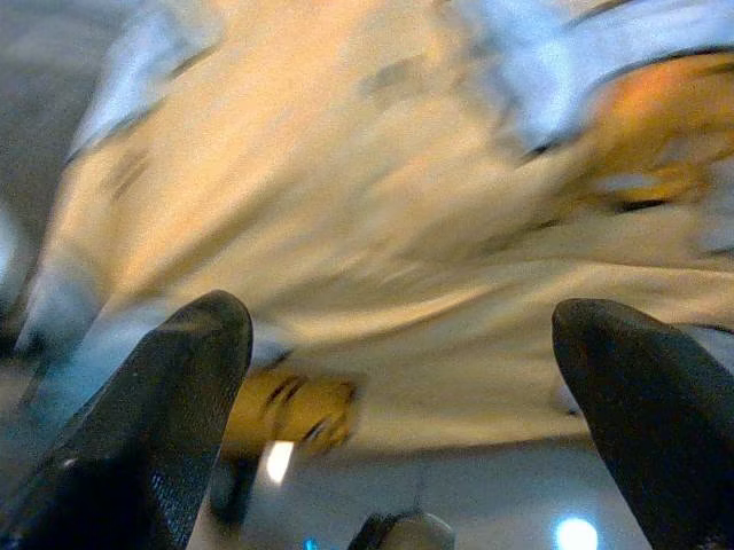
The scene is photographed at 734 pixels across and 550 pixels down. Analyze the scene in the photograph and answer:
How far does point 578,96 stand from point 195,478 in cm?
32.4

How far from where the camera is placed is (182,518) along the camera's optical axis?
7.1cm

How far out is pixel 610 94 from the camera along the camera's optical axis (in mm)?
303

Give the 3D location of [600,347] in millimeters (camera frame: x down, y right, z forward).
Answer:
(14, 43, 86)

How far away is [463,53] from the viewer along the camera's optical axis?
0.313 meters

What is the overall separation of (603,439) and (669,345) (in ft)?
0.079

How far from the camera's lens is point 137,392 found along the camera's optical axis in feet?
0.214

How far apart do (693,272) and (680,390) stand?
1.221ft

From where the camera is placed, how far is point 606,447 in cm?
8.6

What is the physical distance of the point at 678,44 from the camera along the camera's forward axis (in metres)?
0.289

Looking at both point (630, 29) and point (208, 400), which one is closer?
point (208, 400)

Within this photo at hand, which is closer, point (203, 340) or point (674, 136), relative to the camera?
point (203, 340)

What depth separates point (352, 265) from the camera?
340mm

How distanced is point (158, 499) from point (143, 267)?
0.942 feet

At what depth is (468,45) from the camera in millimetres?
311

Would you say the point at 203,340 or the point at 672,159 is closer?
the point at 203,340

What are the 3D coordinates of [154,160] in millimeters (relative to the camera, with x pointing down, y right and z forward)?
(-81, -154, 335)

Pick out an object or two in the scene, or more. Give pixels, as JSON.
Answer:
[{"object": "yellow blanket", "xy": [343, 195]}]
